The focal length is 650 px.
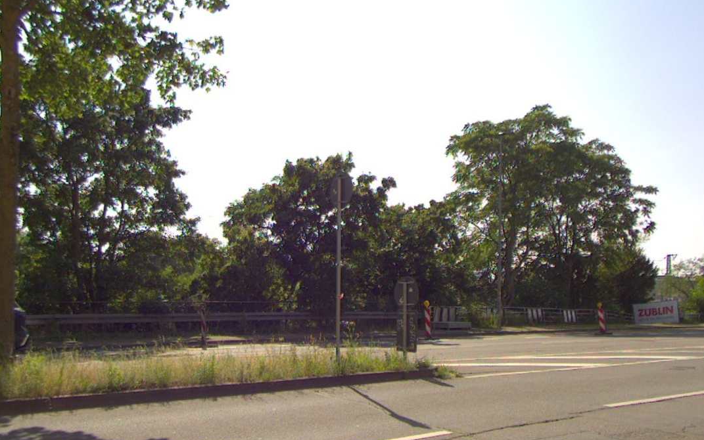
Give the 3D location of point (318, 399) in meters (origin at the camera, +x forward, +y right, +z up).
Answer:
(7.79, -0.41, -2.12)

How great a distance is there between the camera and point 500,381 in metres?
9.89

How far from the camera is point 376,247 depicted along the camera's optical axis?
31.7m

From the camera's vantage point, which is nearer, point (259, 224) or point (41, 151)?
point (41, 151)

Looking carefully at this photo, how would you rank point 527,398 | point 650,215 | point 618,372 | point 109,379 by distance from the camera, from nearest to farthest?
1. point 109,379
2. point 527,398
3. point 618,372
4. point 650,215

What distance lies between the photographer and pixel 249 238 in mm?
26396

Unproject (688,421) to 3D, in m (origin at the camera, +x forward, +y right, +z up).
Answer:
(7.34, 3.68, -2.14)

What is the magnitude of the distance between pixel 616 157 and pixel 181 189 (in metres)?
33.3

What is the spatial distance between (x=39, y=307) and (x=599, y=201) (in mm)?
40804

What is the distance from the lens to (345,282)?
29532 millimetres

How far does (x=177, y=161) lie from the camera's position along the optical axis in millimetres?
25868

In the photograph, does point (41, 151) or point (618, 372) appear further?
point (41, 151)

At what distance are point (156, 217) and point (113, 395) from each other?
2130 centimetres

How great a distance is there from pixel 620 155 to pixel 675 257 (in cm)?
2715

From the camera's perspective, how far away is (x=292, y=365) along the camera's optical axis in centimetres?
942

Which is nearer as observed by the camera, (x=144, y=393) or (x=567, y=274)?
(x=144, y=393)

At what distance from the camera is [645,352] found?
15.6 metres

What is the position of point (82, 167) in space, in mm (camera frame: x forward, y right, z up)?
(25152, -10728, 2052)

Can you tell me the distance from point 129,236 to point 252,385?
17.0 m

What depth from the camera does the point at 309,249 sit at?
1109 inches

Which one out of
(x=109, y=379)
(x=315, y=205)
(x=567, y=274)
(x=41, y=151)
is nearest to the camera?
(x=109, y=379)

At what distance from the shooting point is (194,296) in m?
24.2

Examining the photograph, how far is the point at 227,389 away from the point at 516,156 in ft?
112
